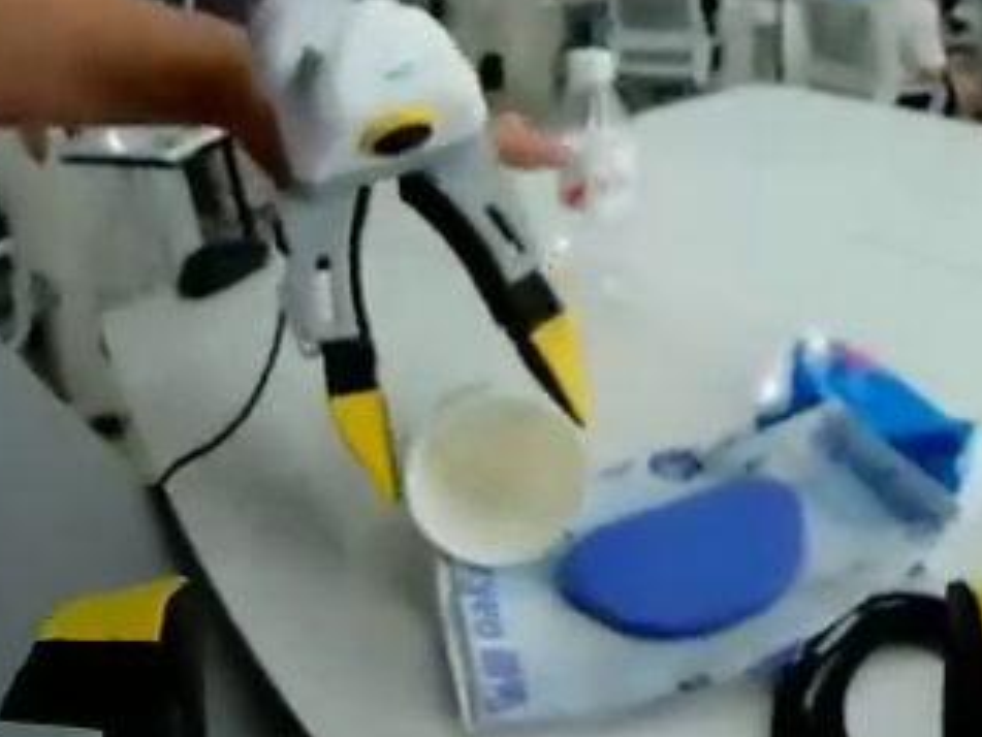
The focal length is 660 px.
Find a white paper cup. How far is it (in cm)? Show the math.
Pixel: (497, 475)
Endpoints: (407, 466), (585, 492)
Size in pixels = sqrt((585 - 407)**2 + (492 - 466)**2) = 180 px
True size ~ 7.0 cm
Depth = focal length * true size / size in pixels = 660 * 7.0 / 180 = 25.7 cm
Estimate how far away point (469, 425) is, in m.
0.249
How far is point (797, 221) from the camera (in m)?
0.602
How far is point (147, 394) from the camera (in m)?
0.409
